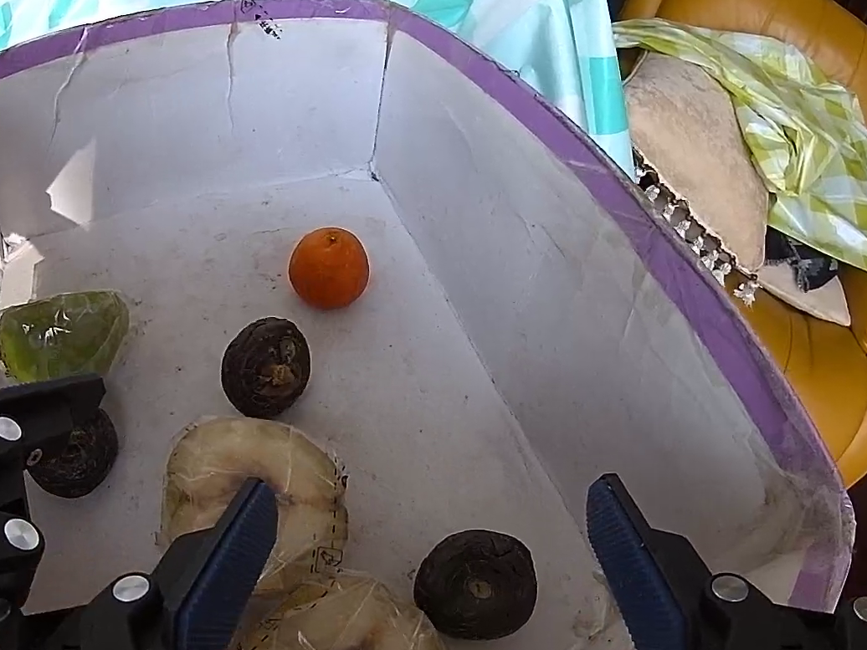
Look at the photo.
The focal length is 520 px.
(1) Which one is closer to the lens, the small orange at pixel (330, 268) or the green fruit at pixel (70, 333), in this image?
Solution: the green fruit
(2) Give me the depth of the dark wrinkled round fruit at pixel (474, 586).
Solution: 15.6 centimetres
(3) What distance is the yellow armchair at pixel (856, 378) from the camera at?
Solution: 62.9 centimetres
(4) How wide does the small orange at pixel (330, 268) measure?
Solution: 3.7 centimetres
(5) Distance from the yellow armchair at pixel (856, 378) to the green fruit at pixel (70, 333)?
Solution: 94.5 centimetres
